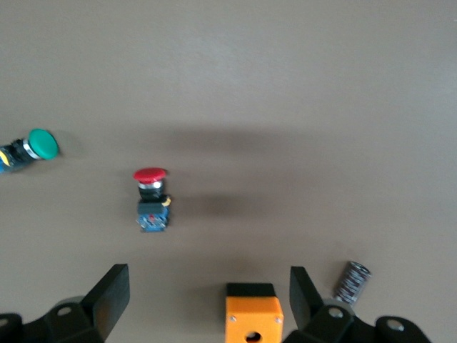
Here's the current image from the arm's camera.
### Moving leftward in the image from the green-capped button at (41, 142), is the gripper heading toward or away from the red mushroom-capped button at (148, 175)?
Away from

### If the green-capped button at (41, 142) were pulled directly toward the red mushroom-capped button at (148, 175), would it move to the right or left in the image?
Right

